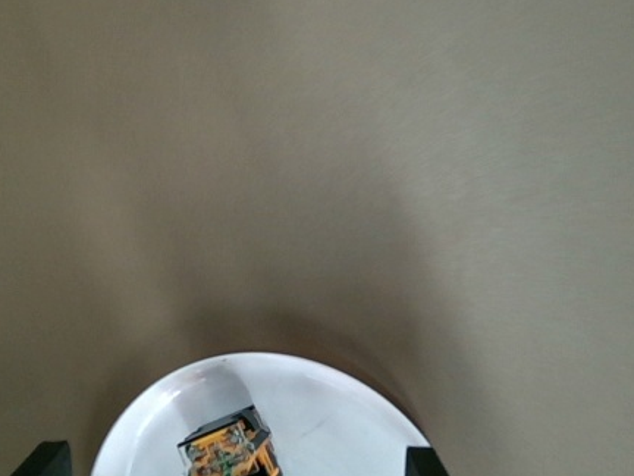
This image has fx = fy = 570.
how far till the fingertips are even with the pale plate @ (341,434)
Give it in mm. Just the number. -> 103
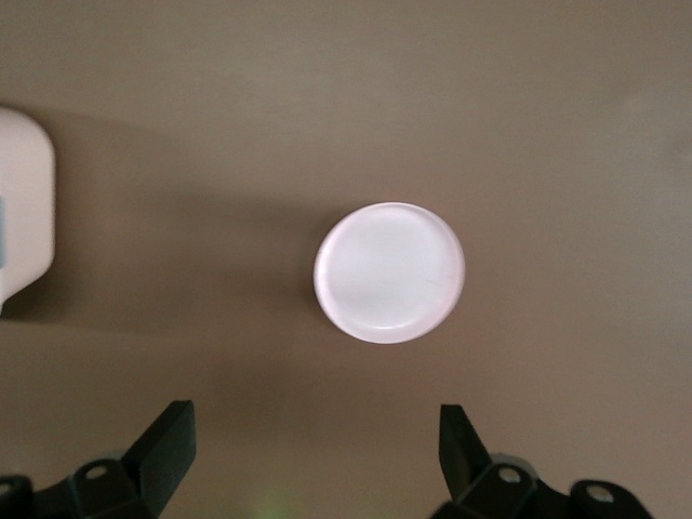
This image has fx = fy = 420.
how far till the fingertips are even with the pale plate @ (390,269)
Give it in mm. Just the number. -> 379
